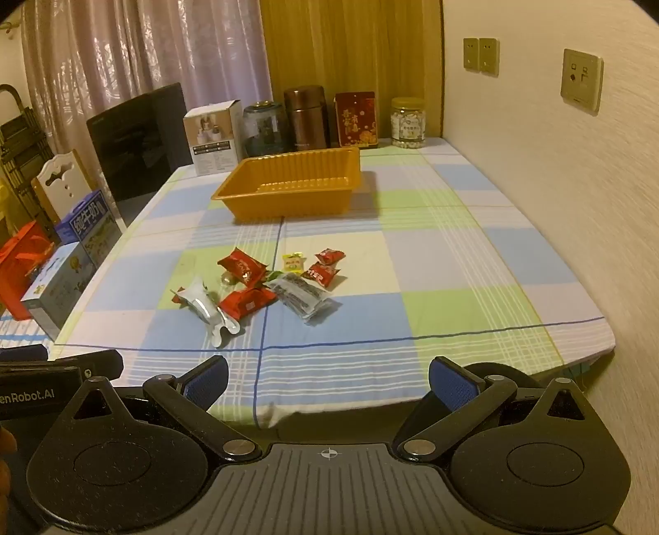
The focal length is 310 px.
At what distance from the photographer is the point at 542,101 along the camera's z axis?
0.37 metres

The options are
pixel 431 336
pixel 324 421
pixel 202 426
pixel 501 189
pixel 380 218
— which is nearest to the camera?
pixel 202 426

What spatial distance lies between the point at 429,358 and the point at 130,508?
31.8 centimetres

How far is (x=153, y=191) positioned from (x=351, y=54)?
84.6cm

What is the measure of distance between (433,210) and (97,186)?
2197mm

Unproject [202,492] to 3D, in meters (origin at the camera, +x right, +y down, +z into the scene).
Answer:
(-0.023, 0.037, 0.042)

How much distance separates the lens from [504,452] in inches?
1.95

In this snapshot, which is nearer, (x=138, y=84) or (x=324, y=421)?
(x=324, y=421)

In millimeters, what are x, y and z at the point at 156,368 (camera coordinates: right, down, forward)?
(-217, 104, 331)

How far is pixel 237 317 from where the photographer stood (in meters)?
0.37

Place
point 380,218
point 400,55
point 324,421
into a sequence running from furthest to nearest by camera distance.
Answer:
point 400,55
point 380,218
point 324,421

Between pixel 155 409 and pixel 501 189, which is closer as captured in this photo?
pixel 155 409

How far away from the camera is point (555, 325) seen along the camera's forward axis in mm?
319

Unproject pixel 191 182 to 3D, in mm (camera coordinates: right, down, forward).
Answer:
(-388, -285, 761)

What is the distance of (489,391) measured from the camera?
78 mm

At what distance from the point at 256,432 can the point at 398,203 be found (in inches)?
18.34

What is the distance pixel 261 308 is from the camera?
0.40 m

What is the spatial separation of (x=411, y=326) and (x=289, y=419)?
174mm

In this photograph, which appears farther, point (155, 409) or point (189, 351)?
point (189, 351)

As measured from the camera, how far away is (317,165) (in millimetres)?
657

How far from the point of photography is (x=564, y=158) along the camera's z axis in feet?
1.18

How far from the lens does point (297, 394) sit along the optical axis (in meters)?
0.30

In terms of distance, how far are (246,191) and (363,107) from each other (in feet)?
1.27
